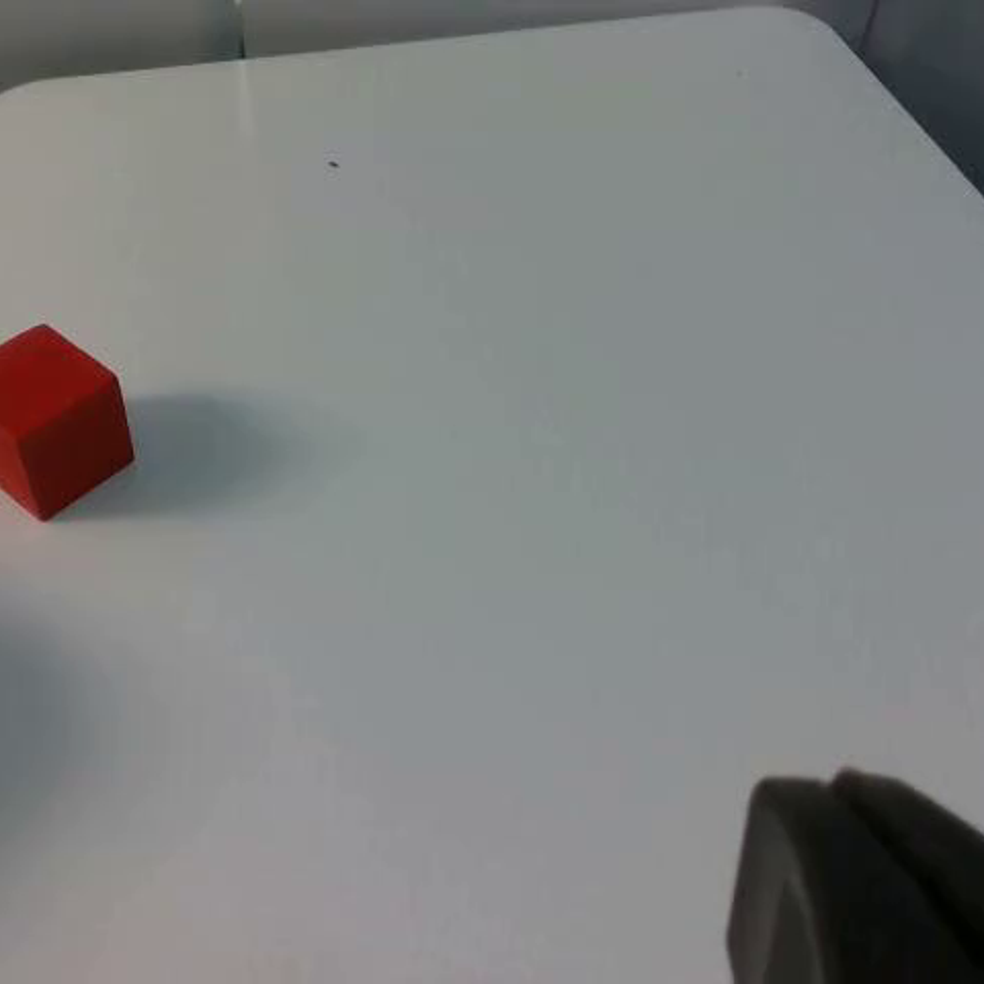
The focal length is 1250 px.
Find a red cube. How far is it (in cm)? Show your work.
Pixel: (35, 404)
Edge pixels: (0, 345), (87, 491)
Size in pixels = √((87 − 0)² + (491 − 345)²) = 170 px
Physical size ≈ 6.7 cm
Depth = focal length × physical size ÷ size in pixels = 1250 × 6.7 ÷ 170 = 49.3 cm
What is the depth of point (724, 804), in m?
0.424
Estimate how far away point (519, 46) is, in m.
0.753
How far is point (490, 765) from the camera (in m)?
0.434
